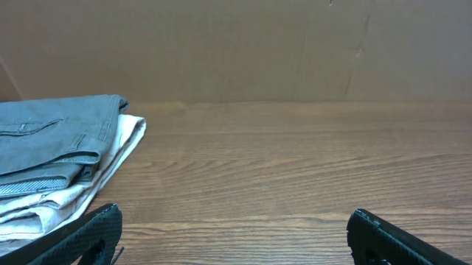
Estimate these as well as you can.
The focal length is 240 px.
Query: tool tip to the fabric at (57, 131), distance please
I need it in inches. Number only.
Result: 13.0
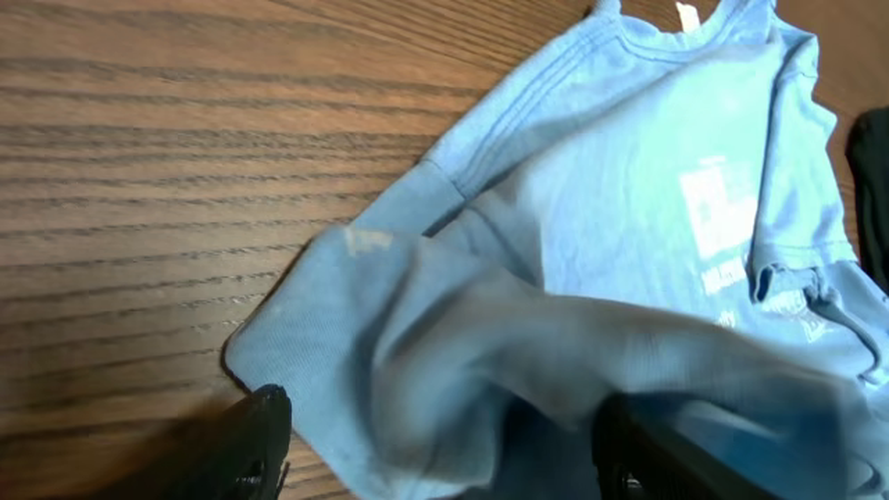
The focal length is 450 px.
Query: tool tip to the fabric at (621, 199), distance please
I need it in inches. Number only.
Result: 6.5
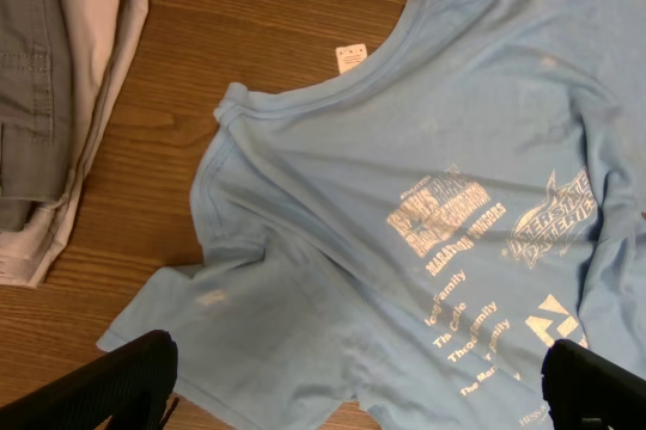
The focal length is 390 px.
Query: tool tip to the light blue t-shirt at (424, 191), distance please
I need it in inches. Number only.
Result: 10.3
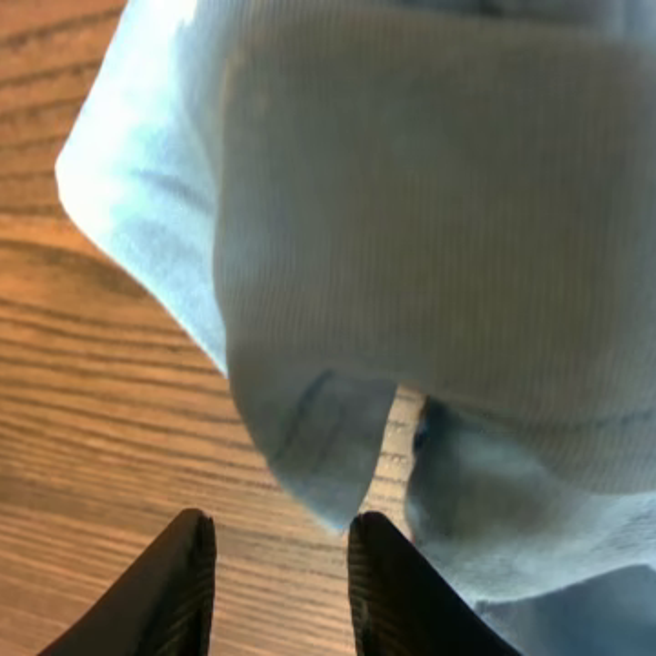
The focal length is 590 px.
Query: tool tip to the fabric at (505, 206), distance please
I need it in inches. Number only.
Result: 2.5
